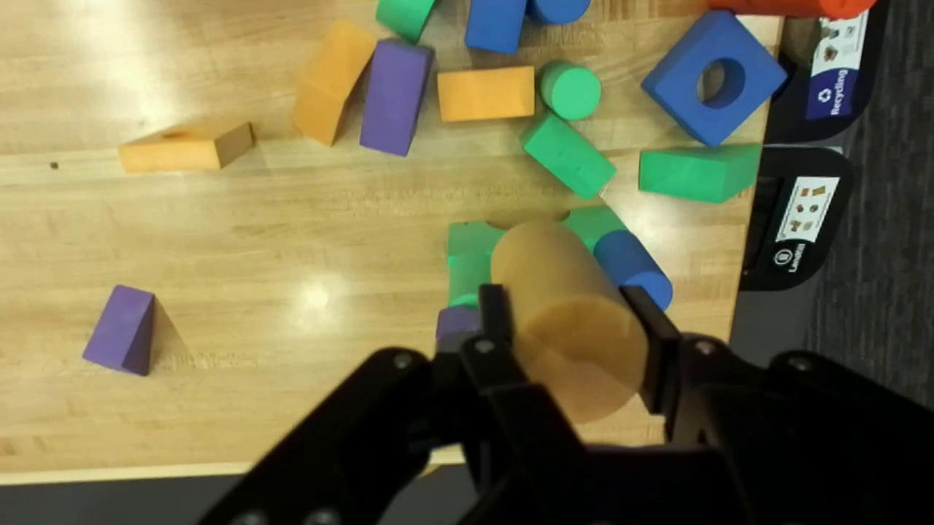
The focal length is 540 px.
In a top-to-bottom list of what's in the photo, would the tan cylinder at <579, 337> be placed after the small orange rectangular block at <481, 93>?
[A] yes
[B] no

A

Knock the tan cylinder at <579, 337> into the thick purple rectangular block at <400, 68>: which way does the thick purple rectangular block at <400, 68> go on camera, left or right?
[A] left
[B] right

A

If a depth image from this camera shows near things brighter, would the tan cylinder at <579, 337> appear brighter than the thick purple rectangular block at <400, 68>?
[A] no
[B] yes

B

Setting something down next to the tan cylinder at <579, 337> but not between the thick purple rectangular block at <400, 68> and the tan cylinder at <579, 337>, which side of the tan cylinder at <579, 337> should it go, right or left?
[A] left
[B] right

B

A scanner reads this picture one horizontal line at a time, beginning with the bottom line. Which of the thick purple rectangular block at <400, 68> or the tan cylinder at <579, 337> does it reach first?
[A] the tan cylinder
[B] the thick purple rectangular block

A

Would a student be correct in claiming the camera is closer to the thick purple rectangular block at <400, 68> than to the tan cylinder at <579, 337>?
[A] no
[B] yes

A

